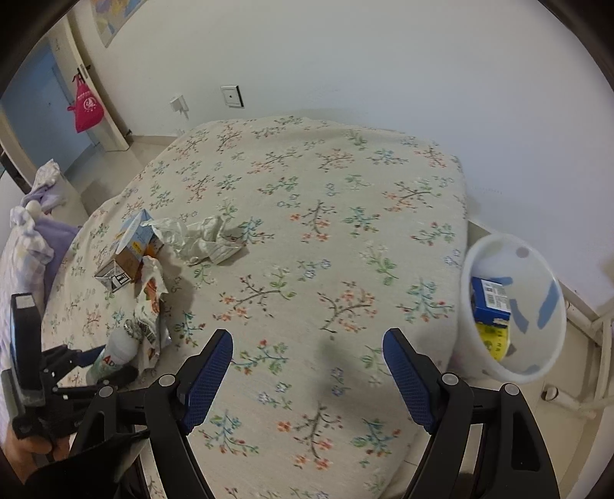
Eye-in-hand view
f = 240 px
pixel (232,122) distance from viewpoint (cm): 41.1
depth to pixel (155,240) (cm): 28.6
Distance (pixel (259,212), pixel (213,423)) (cm): 23.4
depth difference (pixel (256,136) farther than pixel (213,423)) (cm): 17.9
pixel (223,202) observed depth (cm): 29.6
